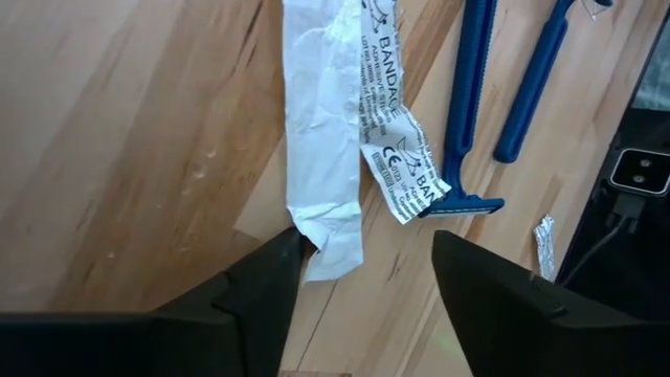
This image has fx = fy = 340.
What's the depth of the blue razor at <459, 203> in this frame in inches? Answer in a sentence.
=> Looking through the camera, the blue razor at <459, 203> is about 5.2 inches away.
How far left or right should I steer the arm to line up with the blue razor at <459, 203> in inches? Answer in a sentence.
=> For the fingers to line up with the blue razor at <459, 203>, the hand should shift 1.5 inches to the right.
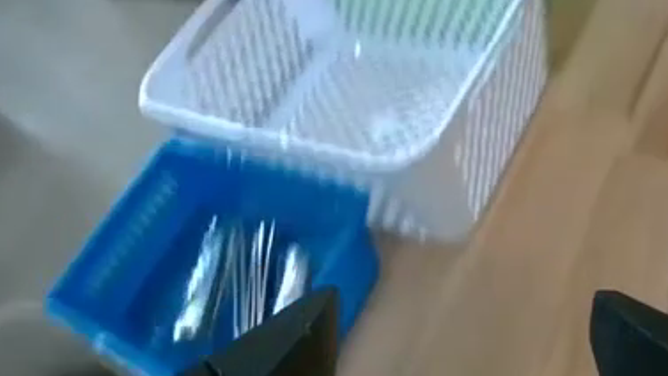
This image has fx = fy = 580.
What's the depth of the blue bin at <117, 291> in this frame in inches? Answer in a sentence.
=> Looking through the camera, the blue bin is about 12.7 inches away.
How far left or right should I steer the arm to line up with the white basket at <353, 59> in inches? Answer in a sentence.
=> For the fingers to line up with the white basket at <353, 59>, the hand should shift 2.1 inches to the left.
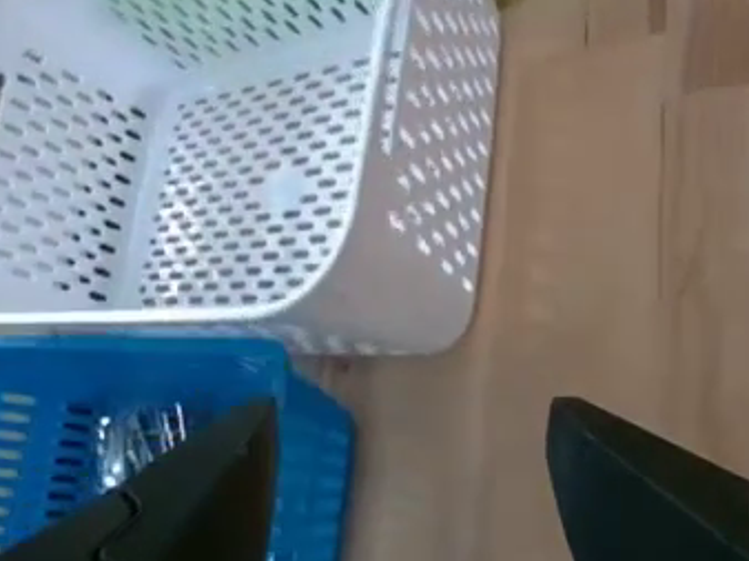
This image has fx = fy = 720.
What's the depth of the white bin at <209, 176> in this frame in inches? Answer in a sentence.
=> Looking through the camera, the white bin is about 12.1 inches away.
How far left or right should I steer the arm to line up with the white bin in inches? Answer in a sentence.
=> For the fingers to line up with the white bin, the hand should shift 2.9 inches to the left.
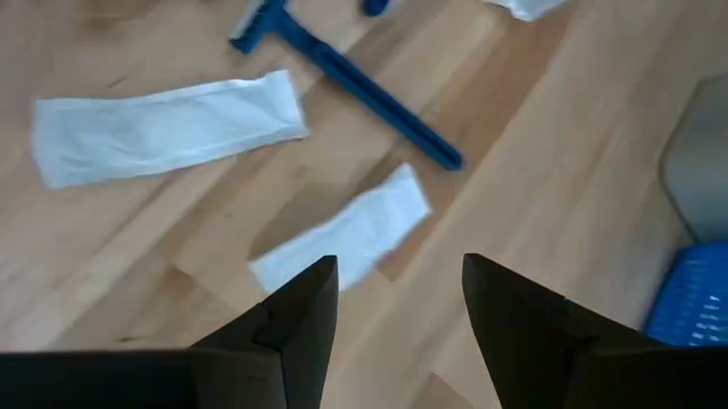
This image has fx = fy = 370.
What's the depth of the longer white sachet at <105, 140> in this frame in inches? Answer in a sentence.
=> Looking through the camera, the longer white sachet at <105, 140> is about 4.8 inches away.
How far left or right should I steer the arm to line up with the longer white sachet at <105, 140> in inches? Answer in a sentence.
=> For the fingers to line up with the longer white sachet at <105, 140>, the hand should shift 3.9 inches to the left.
